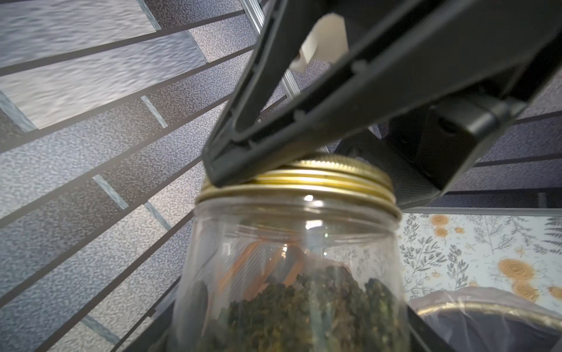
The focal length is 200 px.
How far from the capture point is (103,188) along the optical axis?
36.0cm

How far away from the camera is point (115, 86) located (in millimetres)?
389

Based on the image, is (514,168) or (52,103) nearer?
(52,103)

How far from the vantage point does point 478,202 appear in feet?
1.804

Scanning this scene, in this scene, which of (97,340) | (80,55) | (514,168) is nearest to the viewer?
(97,340)

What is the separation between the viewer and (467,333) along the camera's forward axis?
178 millimetres

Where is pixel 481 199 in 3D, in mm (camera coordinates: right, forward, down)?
(541, 540, 62)

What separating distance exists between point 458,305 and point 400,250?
411mm

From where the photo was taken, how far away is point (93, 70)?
14.58 inches

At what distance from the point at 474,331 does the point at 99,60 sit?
654 millimetres

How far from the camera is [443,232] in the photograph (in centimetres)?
52.2

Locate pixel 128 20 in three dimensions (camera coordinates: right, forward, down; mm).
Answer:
(-327, 414, -302)

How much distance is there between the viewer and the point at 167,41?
45.9 centimetres

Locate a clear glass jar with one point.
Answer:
[292,243]

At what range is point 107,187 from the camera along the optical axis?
36.4 cm

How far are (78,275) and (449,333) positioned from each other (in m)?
0.512

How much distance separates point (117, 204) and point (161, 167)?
0.099 meters

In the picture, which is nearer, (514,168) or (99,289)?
(99,289)
